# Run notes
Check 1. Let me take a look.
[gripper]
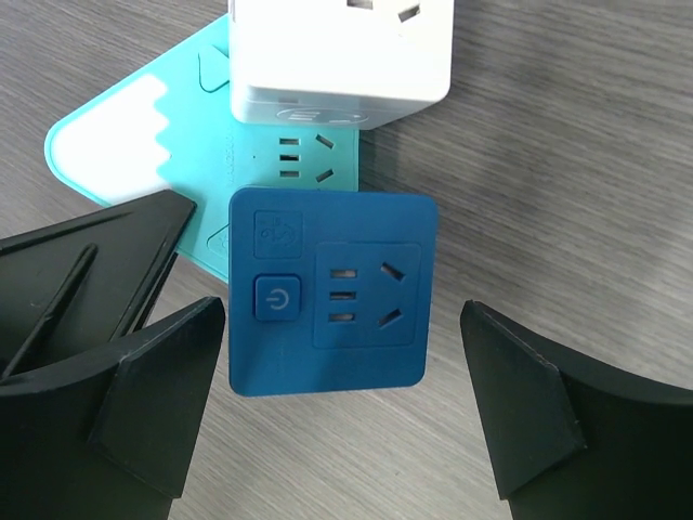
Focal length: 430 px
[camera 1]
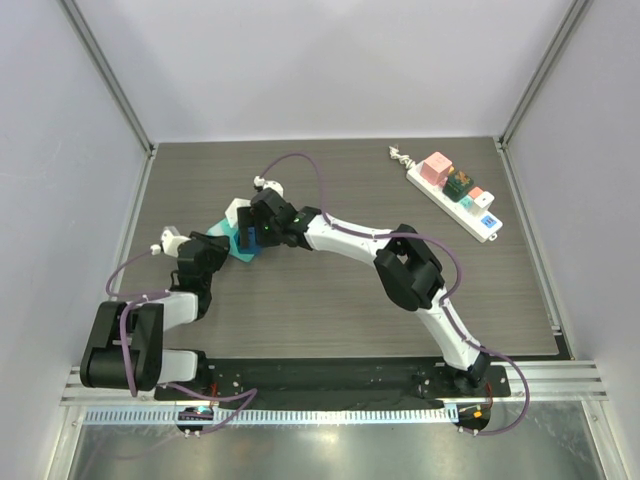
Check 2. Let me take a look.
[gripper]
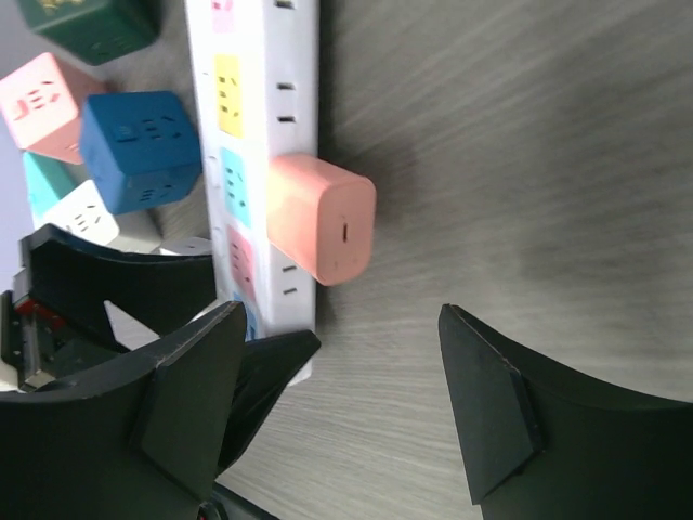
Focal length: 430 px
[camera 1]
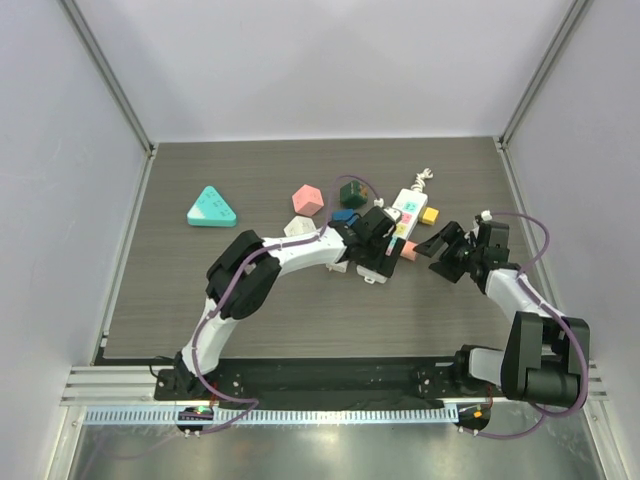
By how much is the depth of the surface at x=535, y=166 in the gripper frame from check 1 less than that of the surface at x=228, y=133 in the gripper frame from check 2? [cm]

3.6 centimetres

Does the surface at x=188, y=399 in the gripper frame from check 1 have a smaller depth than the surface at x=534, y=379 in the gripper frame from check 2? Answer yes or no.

no

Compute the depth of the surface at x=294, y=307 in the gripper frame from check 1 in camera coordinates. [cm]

roughly 13.0 centimetres

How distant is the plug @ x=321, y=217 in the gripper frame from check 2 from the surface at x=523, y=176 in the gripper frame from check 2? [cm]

roughly 7.2 centimetres

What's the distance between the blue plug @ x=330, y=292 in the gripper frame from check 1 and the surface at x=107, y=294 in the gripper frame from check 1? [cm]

roughly 7.8 centimetres

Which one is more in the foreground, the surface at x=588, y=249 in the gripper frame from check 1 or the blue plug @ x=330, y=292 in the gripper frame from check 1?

the blue plug @ x=330, y=292 in the gripper frame from check 1

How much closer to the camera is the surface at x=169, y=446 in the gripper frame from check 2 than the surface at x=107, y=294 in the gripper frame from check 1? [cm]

5.6 centimetres

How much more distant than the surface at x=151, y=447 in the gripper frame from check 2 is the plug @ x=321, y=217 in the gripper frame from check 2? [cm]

roughly 7.6 centimetres

